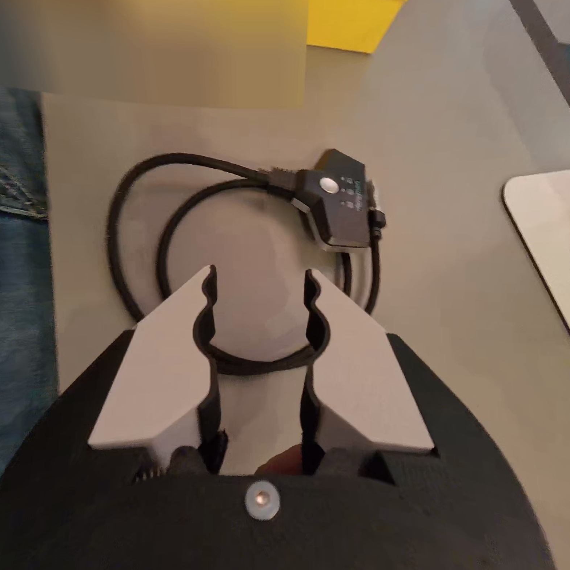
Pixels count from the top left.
* **the table at (441, 120) distance to camera:** 33.7 cm.
* **depth order pixel (296, 131) vs pixel (402, 374) - farther:** Pixel (296, 131).
* **depth at pixel (41, 115):** 23.9 cm.
